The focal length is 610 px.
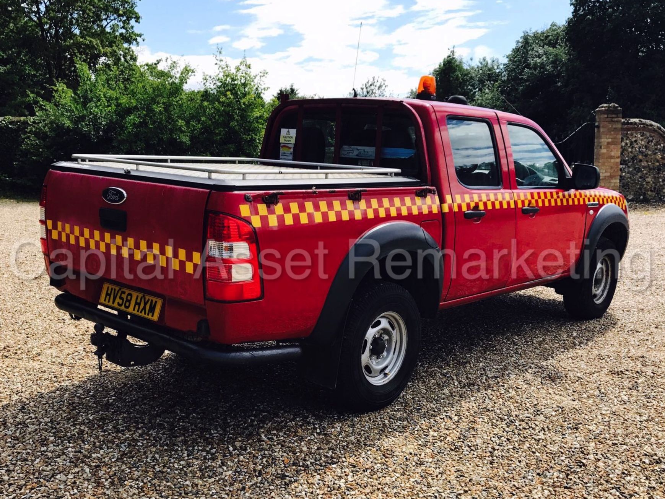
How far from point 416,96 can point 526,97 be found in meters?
27.6

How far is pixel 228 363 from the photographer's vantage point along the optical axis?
9.64 feet

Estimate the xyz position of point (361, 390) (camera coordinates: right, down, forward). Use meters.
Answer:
(0.17, 0.84, 3.59)

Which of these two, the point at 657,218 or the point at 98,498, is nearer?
the point at 98,498

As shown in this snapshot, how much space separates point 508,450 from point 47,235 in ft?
9.90

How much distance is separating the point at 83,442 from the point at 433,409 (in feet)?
6.87

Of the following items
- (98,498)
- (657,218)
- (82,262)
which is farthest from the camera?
(657,218)

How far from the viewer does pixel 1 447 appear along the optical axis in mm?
3228

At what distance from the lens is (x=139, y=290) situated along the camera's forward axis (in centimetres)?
333

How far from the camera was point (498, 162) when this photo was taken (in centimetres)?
464

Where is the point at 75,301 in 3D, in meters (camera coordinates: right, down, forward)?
(-1.55, 0.31, 3.65)

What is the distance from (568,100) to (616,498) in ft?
95.1

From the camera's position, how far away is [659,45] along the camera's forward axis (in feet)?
86.1

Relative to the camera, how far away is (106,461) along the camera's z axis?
10.2 feet

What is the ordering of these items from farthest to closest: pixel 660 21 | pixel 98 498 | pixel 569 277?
pixel 660 21 > pixel 569 277 > pixel 98 498

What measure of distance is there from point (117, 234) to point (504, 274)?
2.83 metres

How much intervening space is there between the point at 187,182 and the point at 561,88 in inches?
1158

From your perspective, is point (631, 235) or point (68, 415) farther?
point (631, 235)

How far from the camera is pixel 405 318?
12.4 feet

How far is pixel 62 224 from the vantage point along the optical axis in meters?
3.62

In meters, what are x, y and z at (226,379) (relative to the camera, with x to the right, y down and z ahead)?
(-0.74, 0.91, 4.21)

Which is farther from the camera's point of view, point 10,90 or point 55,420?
point 10,90

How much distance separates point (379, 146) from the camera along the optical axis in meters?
4.34
